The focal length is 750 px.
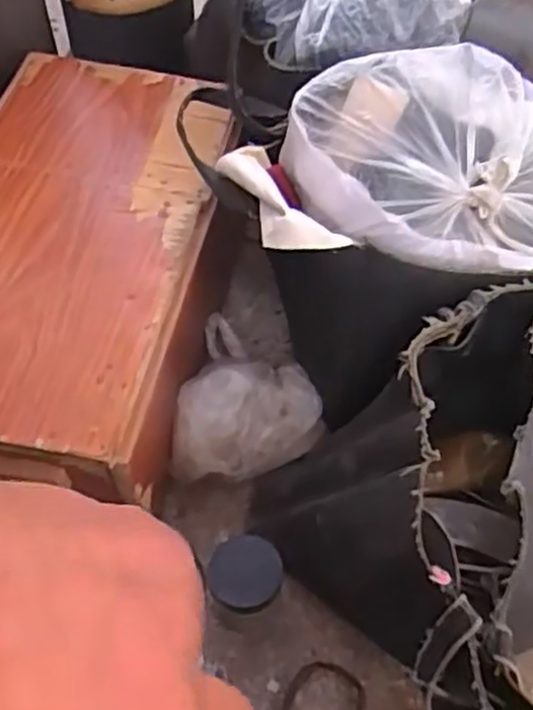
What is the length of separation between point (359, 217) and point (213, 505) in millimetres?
321

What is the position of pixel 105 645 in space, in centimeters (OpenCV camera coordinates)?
(-3.6, 6.5, 17.1)

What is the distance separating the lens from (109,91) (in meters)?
0.823

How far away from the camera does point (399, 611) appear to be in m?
0.534

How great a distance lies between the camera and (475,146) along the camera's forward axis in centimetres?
63.4

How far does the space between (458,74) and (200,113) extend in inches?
10.74

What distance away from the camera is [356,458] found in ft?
1.952

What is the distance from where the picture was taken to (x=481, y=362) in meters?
0.709

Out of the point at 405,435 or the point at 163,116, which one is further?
the point at 163,116

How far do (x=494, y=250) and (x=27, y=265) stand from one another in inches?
16.11

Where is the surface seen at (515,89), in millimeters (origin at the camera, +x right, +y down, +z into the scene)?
(221, -235, 644)

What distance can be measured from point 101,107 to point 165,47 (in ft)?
0.721

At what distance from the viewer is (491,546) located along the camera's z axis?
65.2 centimetres

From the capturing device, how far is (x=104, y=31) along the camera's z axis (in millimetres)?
946

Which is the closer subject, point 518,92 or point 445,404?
point 518,92

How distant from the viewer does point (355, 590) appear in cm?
58.2

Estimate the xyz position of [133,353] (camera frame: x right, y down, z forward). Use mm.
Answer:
(-108, -1, 630)

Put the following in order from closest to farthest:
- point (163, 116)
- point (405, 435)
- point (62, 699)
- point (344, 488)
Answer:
point (62, 699)
point (405, 435)
point (344, 488)
point (163, 116)

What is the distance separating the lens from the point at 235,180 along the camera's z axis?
2.119ft

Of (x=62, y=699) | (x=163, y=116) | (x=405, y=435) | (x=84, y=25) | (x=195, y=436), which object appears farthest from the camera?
(x=84, y=25)

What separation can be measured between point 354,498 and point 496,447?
0.166 metres

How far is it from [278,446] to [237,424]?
0.047 meters

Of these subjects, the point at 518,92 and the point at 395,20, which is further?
the point at 395,20
